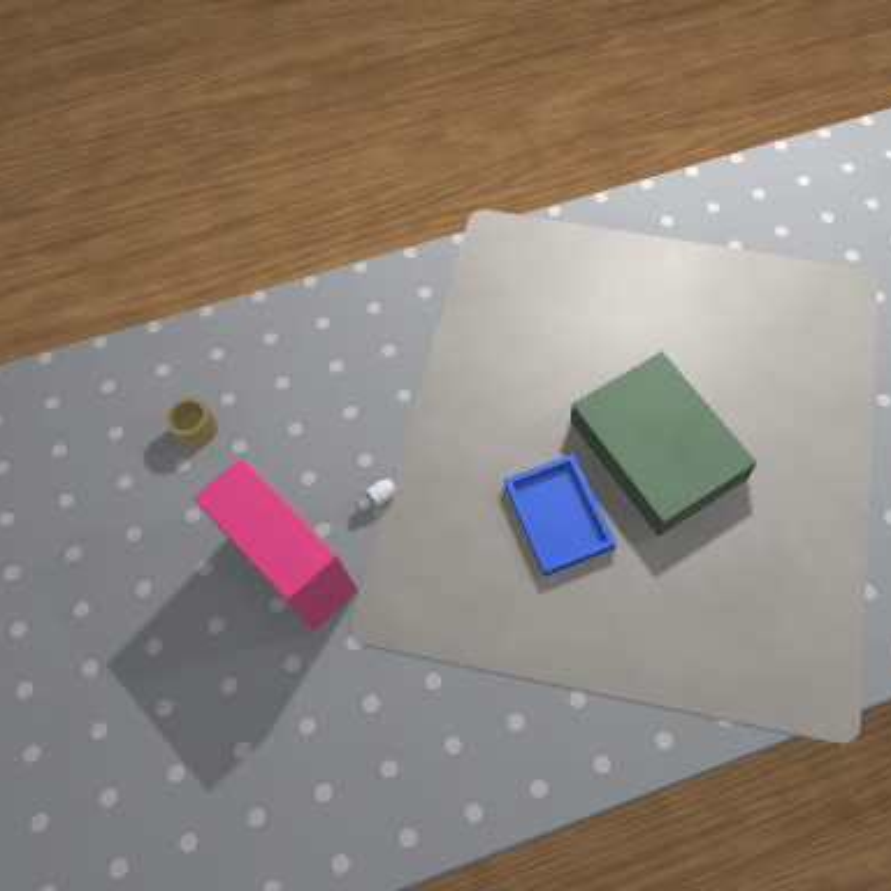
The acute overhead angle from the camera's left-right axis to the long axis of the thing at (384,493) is 36°.
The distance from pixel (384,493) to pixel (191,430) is 175 mm.
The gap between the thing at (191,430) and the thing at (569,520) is 259 mm.
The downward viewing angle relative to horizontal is 64°.
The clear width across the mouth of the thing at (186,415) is 28 mm.
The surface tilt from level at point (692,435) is 0°.
